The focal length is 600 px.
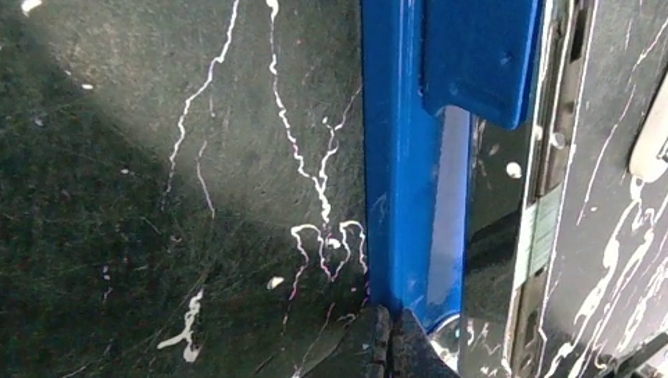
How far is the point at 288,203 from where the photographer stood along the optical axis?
0.115m

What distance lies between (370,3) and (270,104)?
0.024m

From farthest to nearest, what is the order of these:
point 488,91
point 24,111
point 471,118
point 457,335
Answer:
1. point 457,335
2. point 471,118
3. point 488,91
4. point 24,111

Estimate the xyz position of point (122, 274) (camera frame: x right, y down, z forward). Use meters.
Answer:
(-0.033, 0.014, 0.098)

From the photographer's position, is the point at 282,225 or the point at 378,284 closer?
the point at 282,225

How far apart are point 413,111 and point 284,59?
0.028 meters

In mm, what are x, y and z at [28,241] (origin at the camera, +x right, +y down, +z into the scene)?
(-41, 7, 86)

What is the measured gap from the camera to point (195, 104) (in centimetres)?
9.4

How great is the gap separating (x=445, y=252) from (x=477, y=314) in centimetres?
2.6

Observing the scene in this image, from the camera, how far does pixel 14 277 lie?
0.086 m

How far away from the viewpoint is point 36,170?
8.2 centimetres

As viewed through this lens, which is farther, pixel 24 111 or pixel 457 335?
pixel 457 335

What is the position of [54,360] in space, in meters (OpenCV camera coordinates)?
(-0.043, 0.027, 0.096)

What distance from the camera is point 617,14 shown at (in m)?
0.167

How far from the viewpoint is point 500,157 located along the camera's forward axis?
0.434 ft

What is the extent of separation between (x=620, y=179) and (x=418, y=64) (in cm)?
15.4

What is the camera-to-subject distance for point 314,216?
12.1 cm

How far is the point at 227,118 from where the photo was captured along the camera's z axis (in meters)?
0.098

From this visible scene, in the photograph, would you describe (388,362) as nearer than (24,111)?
No

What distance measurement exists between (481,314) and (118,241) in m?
0.099

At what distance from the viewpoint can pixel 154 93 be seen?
89 millimetres

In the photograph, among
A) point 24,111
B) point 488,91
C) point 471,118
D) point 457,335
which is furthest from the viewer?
point 457,335

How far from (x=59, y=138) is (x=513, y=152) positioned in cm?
8.9
